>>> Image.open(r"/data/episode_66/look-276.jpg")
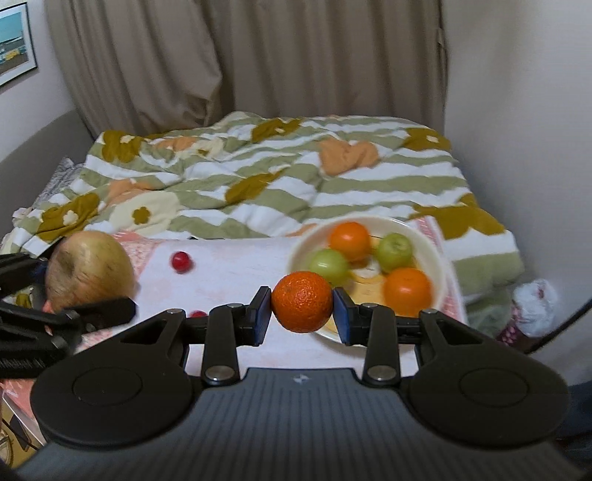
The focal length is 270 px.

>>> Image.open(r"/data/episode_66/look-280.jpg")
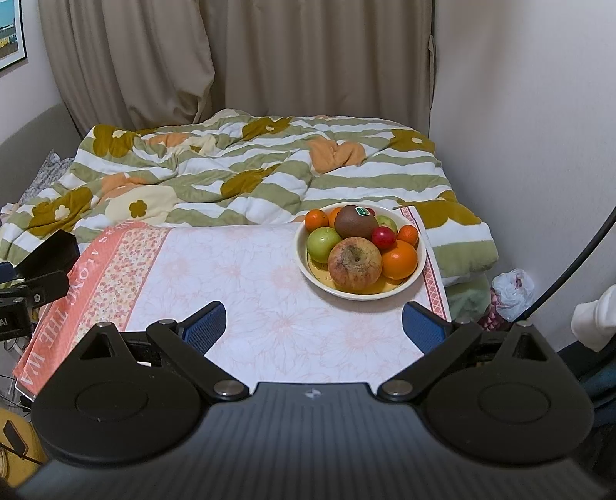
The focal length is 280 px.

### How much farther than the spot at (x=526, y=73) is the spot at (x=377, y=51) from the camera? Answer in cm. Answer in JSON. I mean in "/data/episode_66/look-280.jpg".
{"estimate_cm": 68.0}

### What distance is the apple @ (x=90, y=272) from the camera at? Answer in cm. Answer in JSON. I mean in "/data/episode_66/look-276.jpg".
{"estimate_cm": 12.5}

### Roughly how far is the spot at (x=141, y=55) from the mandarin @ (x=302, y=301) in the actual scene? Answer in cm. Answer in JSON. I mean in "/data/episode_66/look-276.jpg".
{"estimate_cm": 154.4}

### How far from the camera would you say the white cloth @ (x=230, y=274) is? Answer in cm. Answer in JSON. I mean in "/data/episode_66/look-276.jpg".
{"estimate_cm": 38.1}

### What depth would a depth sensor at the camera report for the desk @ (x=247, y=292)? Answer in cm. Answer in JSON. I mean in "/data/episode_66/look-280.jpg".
{"estimate_cm": 40.6}

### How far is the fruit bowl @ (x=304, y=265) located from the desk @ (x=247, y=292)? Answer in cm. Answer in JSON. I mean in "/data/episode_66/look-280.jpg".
{"estimate_cm": 9.4}

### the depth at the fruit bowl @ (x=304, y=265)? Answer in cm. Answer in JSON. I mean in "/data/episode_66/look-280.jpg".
{"estimate_cm": 40.5}

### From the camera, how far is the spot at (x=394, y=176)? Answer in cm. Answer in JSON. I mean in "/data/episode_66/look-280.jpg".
{"estimate_cm": 92.5}

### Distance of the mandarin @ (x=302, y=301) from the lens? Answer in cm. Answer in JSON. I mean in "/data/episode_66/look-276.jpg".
{"estimate_cm": 13.3}

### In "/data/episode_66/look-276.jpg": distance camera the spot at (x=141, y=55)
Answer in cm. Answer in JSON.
{"estimate_cm": 105.1}

